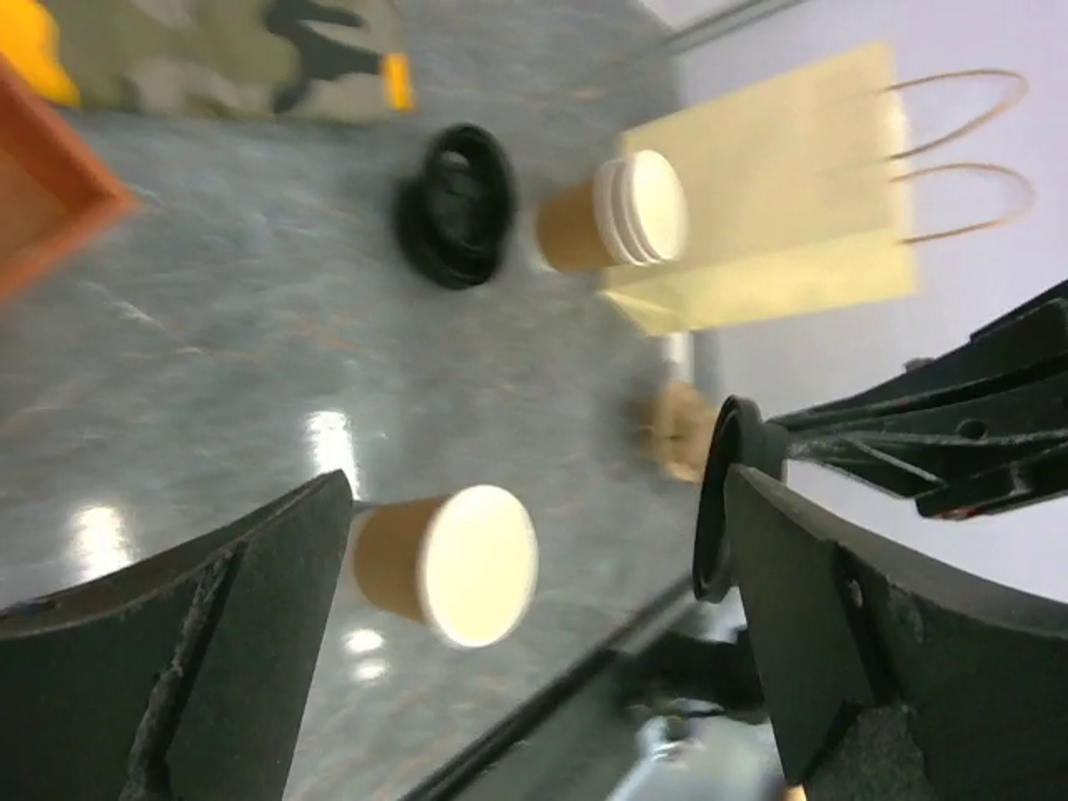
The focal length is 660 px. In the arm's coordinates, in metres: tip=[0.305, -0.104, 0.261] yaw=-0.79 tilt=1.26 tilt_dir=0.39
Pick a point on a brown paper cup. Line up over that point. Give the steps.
Brown paper cup: pixel (446, 563)
Where the gripper would land: (133, 513)
Gap right in the image ≈ 0.124 m
Gap up in the image ≈ -0.024 m
Image right, in the arm's axes = (cos(yaw), sin(yaw)) = (cos(-0.79), sin(-0.79)) = (0.704, -0.710)
Image up, in the arm's axes = (-sin(yaw), cos(yaw)) = (0.710, 0.704)
Move = gap right * image right + gap up * image up = 0.124 * (0.704, -0.710) + (-0.024) * (0.710, 0.704) = (0.070, -0.105) m
New position = tip + move = (0.305, -0.104) + (0.070, -0.105) = (0.375, -0.209) m
Distance to move = sqrt(0.070^2 + (-0.105)^2) = 0.126 m
Already lined up (within 0.02 m)? 0.126 >= 0.02, so no
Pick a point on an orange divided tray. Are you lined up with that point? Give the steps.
Orange divided tray: pixel (60, 196)
Where the gripper would land: (133, 513)
Gap right in the image ≈ -0.050 m
Gap up in the image ≈ 0.140 m
Image right, in the arm's axes = (cos(yaw), sin(yaw)) = (cos(-0.79), sin(-0.79)) = (0.704, -0.710)
Image up, in the arm's axes = (-sin(yaw), cos(yaw)) = (0.710, 0.704)
Move = gap right * image right + gap up * image up = -0.050 * (0.704, -0.710) + 0.140 * (0.710, 0.704) = (0.064, 0.134) m
New position = tip + move = (0.305, -0.104) + (0.064, 0.134) = (0.369, 0.030) m
Distance to move = sqrt(0.064^2 + 0.134^2) = 0.148 m
Lined up (within 0.02 m)? 0.148 >= 0.02, so no
